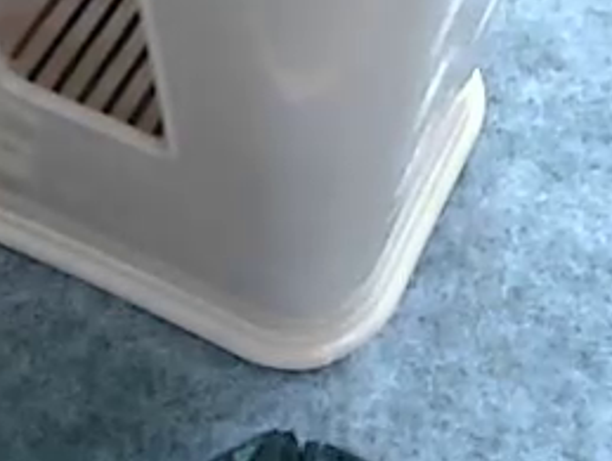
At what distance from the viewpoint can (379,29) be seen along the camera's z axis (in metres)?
0.096

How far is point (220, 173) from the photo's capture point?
12.5cm

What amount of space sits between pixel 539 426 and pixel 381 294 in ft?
0.109

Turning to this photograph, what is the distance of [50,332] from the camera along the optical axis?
6.85 inches

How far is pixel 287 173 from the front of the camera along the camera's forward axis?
120 mm

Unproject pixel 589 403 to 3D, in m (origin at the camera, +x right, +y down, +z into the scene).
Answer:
(0.046, 0.028, 0.171)

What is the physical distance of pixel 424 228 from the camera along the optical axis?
181 millimetres

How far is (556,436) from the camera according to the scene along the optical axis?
0.169 meters

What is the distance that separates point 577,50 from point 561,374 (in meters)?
0.065

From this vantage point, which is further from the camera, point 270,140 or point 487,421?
point 487,421

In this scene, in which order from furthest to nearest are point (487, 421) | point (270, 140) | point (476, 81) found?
point (476, 81), point (487, 421), point (270, 140)

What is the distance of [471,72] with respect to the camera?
0.577 ft

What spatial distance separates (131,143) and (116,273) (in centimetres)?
4.9

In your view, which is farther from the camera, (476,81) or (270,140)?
(476,81)

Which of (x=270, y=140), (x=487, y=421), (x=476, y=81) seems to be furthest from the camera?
(x=476, y=81)

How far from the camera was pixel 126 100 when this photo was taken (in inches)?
4.98

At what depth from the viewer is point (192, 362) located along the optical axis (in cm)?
17.2

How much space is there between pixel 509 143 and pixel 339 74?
0.319 feet

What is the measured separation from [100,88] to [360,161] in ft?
0.105

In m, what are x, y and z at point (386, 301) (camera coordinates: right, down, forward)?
(0.013, 0.012, 0.174)

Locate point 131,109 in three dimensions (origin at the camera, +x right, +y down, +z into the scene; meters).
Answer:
(-0.021, -0.014, 0.127)
